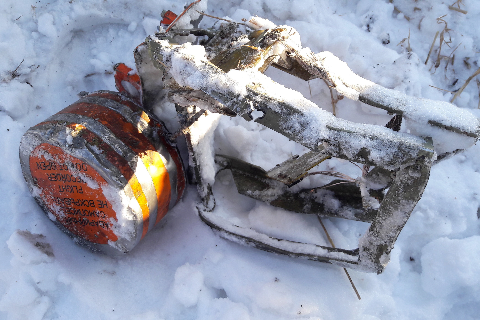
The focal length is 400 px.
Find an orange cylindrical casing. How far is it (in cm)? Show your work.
Pixel: (103, 171)
Opposite edges: (41, 122), (162, 217)
Apparent size = √((162 − 41)² + (217 − 122)²) = 154 px
True size ≈ 22.6 cm
Depth = focal length × true size ÷ apparent size = 400 × 22.6 ÷ 154 = 58.7 cm
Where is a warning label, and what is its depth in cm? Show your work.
Pixel: (73, 193)
Opposite edges: (36, 147), (111, 240)
Apparent size = √((111 − 36)² + (240 − 147)²) = 119 px
True size ≈ 17.7 cm
Depth = focal length × true size ÷ apparent size = 400 × 17.7 ÷ 119 = 59.5 cm
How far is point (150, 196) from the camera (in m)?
0.584
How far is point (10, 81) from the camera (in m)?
0.758
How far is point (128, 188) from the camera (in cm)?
55.1
